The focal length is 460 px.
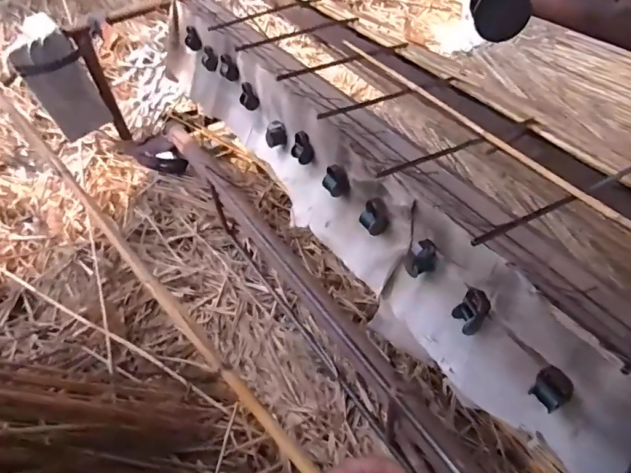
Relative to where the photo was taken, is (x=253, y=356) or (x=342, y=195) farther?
(x=253, y=356)

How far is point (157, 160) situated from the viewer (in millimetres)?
1898

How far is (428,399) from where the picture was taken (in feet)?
4.307

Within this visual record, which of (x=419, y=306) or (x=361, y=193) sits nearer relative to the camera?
(x=419, y=306)

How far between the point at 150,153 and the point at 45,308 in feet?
2.359

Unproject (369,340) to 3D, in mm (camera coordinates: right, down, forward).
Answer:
(172, 333, 1459)

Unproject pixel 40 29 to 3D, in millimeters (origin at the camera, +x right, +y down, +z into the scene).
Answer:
(-898, -677, 1493)

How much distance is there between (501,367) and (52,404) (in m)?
1.035

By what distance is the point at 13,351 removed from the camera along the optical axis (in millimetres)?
1396

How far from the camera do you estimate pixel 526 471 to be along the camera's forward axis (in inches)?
47.28

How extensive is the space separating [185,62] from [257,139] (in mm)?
614

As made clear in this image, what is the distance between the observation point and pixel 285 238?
5.865 feet

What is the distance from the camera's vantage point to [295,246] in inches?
70.01

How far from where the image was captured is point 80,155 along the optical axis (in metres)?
1.889

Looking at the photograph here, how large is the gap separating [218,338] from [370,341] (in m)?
0.501

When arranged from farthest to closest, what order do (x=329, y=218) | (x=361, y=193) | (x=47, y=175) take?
(x=47, y=175)
(x=329, y=218)
(x=361, y=193)

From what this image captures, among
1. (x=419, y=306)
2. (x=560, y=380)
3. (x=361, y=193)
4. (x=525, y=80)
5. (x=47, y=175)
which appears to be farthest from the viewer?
(x=525, y=80)

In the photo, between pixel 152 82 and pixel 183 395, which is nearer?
pixel 183 395

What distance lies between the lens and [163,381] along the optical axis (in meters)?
1.311

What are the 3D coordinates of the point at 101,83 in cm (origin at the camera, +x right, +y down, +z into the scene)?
(-80.1, -57.5, 171.5)

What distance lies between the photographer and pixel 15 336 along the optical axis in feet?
4.732

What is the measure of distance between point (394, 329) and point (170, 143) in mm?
1354

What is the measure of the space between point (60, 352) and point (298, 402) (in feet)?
2.433
